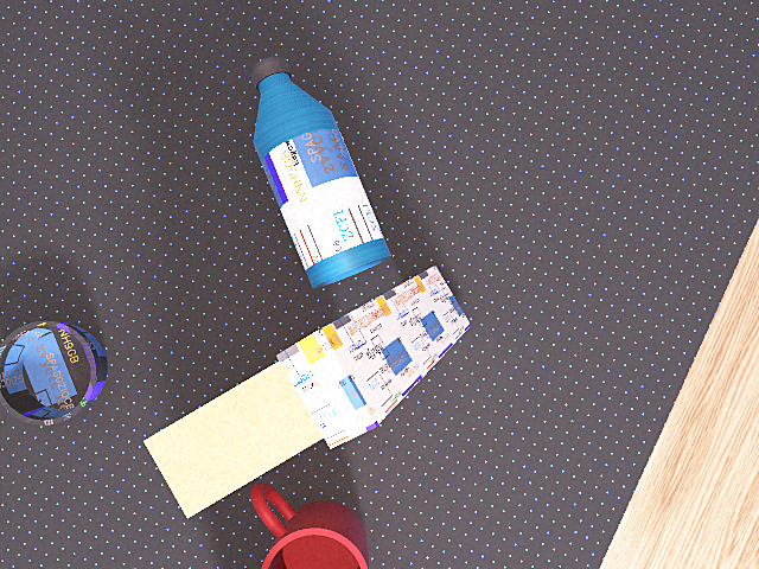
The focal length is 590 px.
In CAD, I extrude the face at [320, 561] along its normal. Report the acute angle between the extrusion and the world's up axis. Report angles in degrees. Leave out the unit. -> 0
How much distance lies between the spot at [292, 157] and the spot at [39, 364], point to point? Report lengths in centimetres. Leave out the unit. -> 27.7
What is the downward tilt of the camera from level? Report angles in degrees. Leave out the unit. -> 88
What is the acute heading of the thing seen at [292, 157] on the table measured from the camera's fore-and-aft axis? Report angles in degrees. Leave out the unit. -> 22
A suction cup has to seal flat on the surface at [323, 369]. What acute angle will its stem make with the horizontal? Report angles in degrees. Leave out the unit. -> 64
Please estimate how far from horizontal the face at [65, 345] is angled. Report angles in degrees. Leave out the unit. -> 0
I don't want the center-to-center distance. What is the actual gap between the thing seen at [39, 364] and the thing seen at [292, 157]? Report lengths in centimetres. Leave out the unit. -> 18.0
